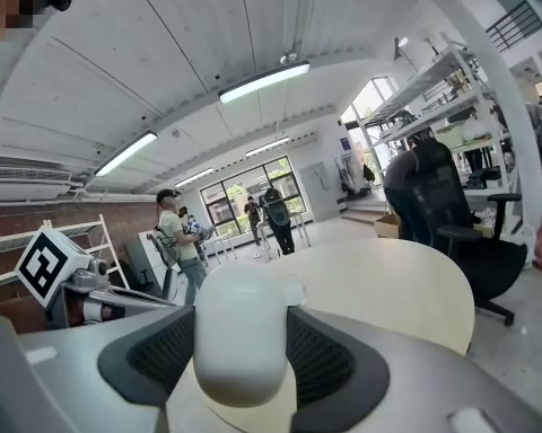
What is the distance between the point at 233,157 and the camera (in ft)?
16.141

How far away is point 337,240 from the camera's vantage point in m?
3.330

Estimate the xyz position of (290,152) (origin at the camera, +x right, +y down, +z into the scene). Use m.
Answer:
(0.700, -2.157, 5.688)

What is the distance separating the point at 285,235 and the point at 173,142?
274.9cm

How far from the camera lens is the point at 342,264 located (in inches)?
28.68

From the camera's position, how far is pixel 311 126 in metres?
4.991

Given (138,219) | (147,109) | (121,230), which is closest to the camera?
(147,109)

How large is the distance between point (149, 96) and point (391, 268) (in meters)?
2.718

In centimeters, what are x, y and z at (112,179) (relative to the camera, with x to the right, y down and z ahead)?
(-341.4, -86.7, 274.1)

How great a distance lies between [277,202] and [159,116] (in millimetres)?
2280

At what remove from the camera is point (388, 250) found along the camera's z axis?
0.683m

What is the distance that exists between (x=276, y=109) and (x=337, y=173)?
11.050 ft

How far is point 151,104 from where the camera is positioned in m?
1.685

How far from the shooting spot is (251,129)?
12.313 feet

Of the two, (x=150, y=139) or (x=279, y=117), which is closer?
(x=150, y=139)

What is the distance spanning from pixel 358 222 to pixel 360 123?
224.4 cm

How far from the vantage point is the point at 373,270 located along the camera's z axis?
591mm

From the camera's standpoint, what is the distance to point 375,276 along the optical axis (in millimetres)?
547

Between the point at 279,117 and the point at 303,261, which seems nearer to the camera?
the point at 303,261

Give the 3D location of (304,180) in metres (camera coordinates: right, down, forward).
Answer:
(1.088, -1.149, 5.536)

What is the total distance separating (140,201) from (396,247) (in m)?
5.439

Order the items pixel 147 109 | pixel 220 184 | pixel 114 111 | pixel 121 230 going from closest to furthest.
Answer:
pixel 114 111 → pixel 147 109 → pixel 121 230 → pixel 220 184

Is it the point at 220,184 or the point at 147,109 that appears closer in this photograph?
the point at 147,109
